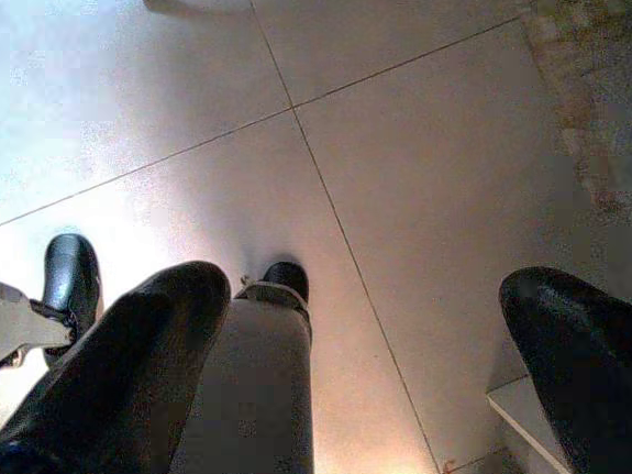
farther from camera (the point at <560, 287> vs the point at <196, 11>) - The point at <196, 11>
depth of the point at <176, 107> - 60.4 cm
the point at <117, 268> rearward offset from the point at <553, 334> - 53.4 cm
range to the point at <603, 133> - 60.6 cm
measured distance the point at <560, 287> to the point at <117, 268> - 62.2 cm
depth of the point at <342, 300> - 61.3 cm
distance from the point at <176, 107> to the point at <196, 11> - 13.0 cm
